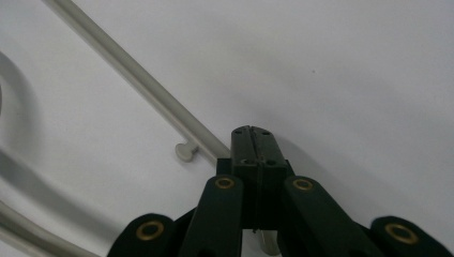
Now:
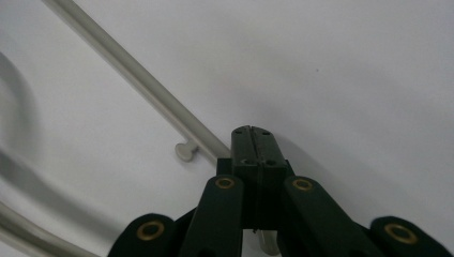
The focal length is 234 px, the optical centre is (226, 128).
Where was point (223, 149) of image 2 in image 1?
[222, 149]
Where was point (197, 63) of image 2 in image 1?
[195, 66]
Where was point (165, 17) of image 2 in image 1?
[163, 22]
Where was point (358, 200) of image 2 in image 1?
[357, 199]
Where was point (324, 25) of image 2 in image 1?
[320, 26]
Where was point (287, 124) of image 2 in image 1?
[285, 124]
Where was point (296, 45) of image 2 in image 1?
[292, 47]
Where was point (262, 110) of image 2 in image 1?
[260, 111]
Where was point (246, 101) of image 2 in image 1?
[244, 102]
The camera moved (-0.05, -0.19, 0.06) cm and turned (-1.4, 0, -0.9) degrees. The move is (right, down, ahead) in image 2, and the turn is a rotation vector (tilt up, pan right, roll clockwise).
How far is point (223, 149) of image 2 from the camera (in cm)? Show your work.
Same point in image 1: (222, 149)
Lens distortion: small
Corrected for the turn = (222, 149) rotated by (1.4, 0, 0.9) degrees = (222, 143)
Shift in y = 143 - 149 = -6 px, too small to triangulate
Estimated depth ≈ 9.5 cm
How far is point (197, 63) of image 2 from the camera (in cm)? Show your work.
Same point in image 1: (195, 66)
Lens distortion: small
Corrected for the turn = (195, 66) rotated by (1.4, 0, 0.9) degrees = (196, 59)
Shift in y = 59 - 63 = -4 px, too small to triangulate
Estimated depth ≈ 13.0 cm
